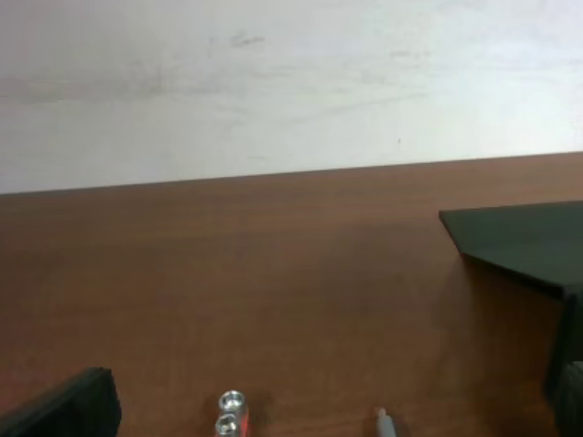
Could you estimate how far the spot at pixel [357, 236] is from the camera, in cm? 47.6 centimetres.
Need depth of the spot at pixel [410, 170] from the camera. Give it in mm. 616 millimetres.
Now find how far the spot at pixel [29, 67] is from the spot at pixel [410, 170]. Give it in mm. 478 millimetres.
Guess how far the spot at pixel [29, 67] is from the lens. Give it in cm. 57.0 centimetres.
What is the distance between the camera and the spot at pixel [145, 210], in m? 0.565 metres.
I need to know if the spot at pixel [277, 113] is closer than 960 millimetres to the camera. Yes.
